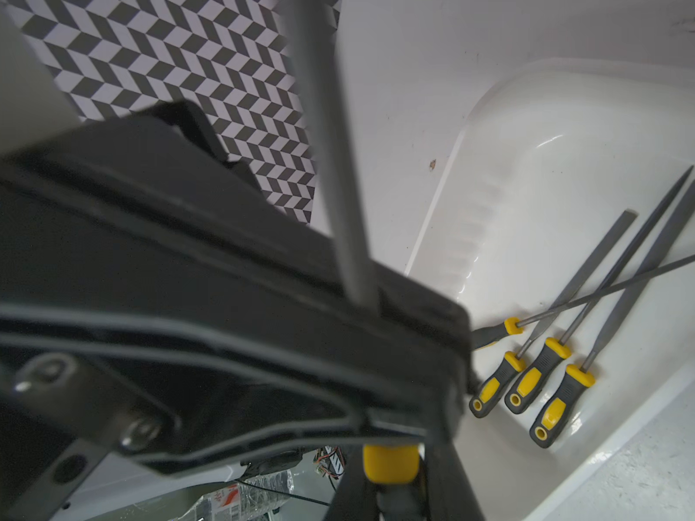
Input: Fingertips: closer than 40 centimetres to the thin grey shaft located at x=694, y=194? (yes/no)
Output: Yes
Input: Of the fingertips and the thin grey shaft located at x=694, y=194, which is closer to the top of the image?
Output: The thin grey shaft located at x=694, y=194
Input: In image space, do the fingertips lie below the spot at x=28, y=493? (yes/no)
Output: No
